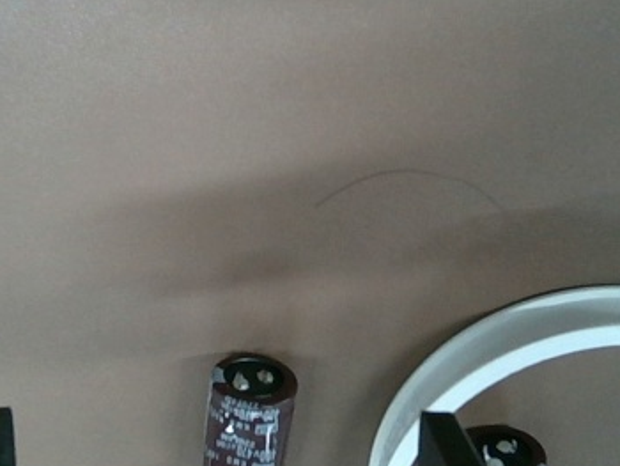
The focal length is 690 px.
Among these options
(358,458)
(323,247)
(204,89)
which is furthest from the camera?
(358,458)

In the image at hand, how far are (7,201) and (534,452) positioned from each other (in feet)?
0.66

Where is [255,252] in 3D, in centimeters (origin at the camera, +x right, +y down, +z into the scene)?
(-1.9, 0.6, 23.5)

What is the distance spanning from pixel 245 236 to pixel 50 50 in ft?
0.28

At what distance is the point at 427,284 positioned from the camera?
242mm

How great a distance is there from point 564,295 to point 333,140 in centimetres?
9.6

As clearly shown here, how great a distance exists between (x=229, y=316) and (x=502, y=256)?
96mm

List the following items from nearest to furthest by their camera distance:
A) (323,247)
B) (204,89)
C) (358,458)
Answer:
(204,89)
(323,247)
(358,458)

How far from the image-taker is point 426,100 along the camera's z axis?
0.22m

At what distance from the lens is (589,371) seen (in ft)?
0.85

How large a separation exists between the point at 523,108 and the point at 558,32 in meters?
0.03

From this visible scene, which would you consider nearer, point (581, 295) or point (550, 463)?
point (581, 295)

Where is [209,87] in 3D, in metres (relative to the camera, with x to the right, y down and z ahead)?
(-0.032, -0.046, 0.212)

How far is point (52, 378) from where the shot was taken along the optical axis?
25.0cm

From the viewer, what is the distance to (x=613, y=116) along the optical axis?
8.71 inches

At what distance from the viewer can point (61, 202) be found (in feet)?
0.74

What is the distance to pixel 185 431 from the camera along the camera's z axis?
26.2 centimetres

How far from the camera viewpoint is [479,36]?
0.688ft

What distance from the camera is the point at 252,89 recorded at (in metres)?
0.21

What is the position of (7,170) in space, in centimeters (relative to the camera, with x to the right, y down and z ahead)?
(-10.0, -2.0, 21.9)

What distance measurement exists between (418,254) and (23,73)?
142mm

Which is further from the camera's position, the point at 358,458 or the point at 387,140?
the point at 358,458

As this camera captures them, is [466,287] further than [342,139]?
Yes
